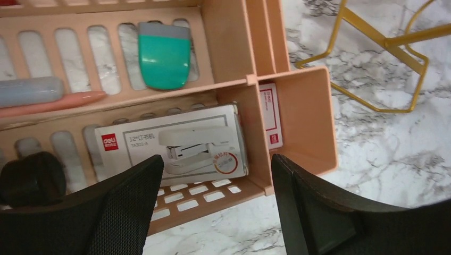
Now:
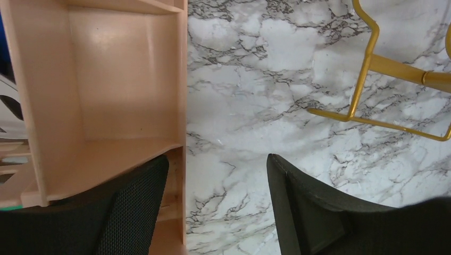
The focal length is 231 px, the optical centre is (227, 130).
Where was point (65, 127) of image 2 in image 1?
out of view
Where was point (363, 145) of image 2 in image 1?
[342, 115]
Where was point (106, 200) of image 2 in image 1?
on the gripper
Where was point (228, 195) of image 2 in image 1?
hidden
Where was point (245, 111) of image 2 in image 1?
hidden
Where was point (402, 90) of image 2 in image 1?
[373, 74]
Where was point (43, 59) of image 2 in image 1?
out of view
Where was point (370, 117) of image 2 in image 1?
[348, 90]
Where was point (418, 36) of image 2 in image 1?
[382, 33]
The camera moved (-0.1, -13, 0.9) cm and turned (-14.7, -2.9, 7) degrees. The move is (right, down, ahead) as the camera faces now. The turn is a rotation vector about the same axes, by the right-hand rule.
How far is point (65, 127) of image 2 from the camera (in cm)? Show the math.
Same point in image 1: out of view, so can't triangulate
Depth by eye ≈ 12.4 cm
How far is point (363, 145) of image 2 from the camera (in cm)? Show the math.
Same point in image 1: (342, 115)
Lens distortion: small
Corrected for the turn = (342, 115) rotated by (14.7, 2.9, -7) degrees = (358, 36)
Disparity in y = 36 − 145 = -109 px
Pixels from centre = 36 − 130 = -94 px
Depth = (focal length × move down − pixels from centre × move ahead) / disparity = (231 × (-13) − (-94) × 0.9) / (-109) = (-3003 − (-84.6)) / (-109) = -2918.4 / (-109) = 26.8 cm
